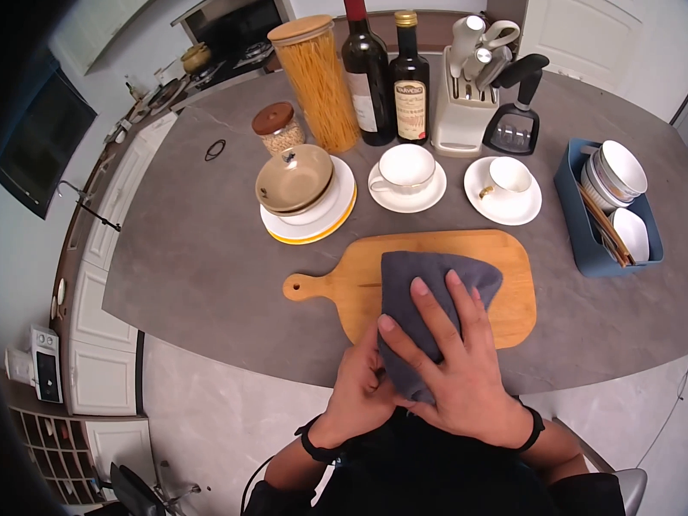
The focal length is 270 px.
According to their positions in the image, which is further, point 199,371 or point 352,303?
point 199,371

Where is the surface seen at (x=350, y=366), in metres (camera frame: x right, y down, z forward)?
(0.003, 0.101, 0.234)

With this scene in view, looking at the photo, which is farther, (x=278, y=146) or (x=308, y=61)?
(x=278, y=146)

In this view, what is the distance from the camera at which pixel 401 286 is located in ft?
0.757

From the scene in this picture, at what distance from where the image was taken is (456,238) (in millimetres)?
380

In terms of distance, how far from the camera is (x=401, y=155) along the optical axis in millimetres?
400

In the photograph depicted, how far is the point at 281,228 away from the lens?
45.4cm

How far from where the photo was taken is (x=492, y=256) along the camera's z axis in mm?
345

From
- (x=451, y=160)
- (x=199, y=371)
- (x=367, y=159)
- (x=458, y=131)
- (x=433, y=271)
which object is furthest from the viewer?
(x=199, y=371)

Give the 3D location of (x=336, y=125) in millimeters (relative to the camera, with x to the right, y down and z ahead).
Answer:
(-21, -249, 458)

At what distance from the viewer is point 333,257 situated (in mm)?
426

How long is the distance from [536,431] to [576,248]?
30.9 cm

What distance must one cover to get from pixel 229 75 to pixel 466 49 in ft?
5.085

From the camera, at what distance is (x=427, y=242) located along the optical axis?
388mm

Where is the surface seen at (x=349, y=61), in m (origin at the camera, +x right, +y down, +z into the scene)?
(-0.004, -0.304, 0.329)

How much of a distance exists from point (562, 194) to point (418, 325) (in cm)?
39.6

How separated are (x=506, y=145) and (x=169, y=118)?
1863 millimetres

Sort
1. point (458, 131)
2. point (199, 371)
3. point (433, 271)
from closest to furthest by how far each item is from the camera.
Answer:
1. point (433, 271)
2. point (458, 131)
3. point (199, 371)

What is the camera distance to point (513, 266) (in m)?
0.336

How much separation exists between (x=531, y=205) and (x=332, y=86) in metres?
0.395

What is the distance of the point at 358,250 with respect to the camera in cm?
41.9

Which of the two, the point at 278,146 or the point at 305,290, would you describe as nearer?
the point at 305,290

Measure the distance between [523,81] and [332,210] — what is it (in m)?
0.398
